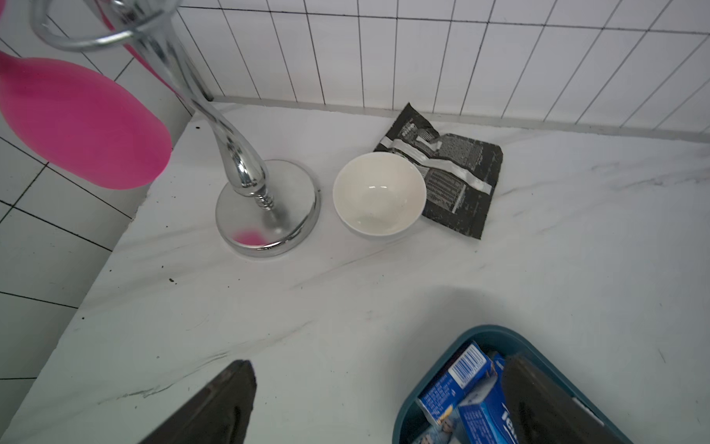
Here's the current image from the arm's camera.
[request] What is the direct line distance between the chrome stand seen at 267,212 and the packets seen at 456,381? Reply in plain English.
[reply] It comes to 29.5 cm.
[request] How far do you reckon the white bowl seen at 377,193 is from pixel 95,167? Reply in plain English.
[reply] About 28.9 cm, straight-line.
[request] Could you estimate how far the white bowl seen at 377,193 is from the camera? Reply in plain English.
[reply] It's 37.9 cm away.
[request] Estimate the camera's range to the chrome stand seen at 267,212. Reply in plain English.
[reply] It's 37.5 cm away.
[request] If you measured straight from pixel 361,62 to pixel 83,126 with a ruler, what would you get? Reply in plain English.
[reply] ~35.5 cm
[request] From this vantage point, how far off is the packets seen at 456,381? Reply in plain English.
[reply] It's roughly 23.7 cm from the lens.
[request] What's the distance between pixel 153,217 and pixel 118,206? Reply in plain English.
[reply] approx 6.7 cm
